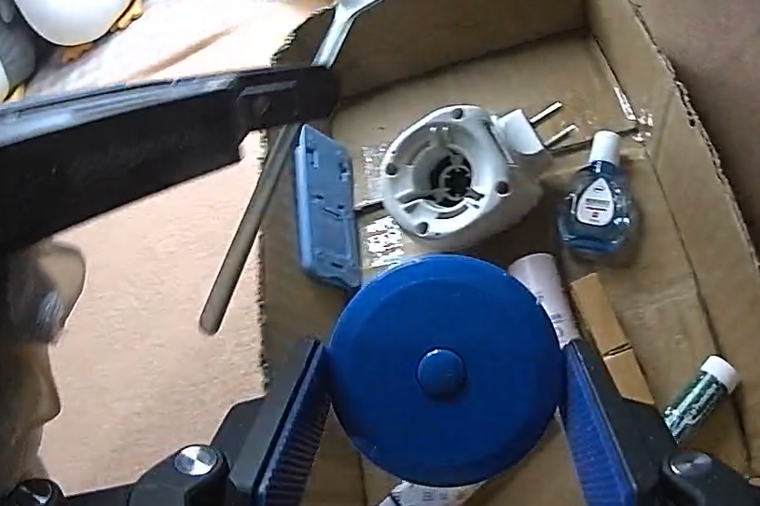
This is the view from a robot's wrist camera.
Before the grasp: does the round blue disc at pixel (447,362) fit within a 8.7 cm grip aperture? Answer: Yes.
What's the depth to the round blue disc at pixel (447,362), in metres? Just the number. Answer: 0.111
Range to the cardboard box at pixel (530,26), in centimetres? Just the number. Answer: 30.3
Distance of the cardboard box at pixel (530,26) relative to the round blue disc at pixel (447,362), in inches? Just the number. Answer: 9.3
